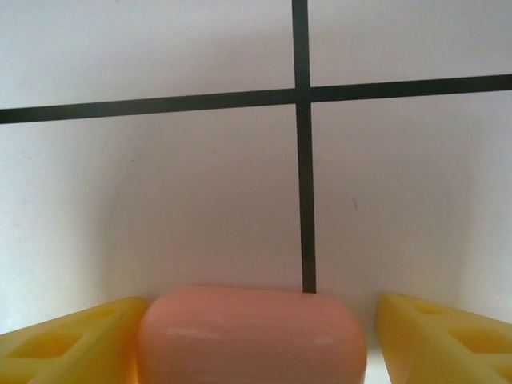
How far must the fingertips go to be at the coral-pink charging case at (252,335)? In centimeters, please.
1.7 centimeters

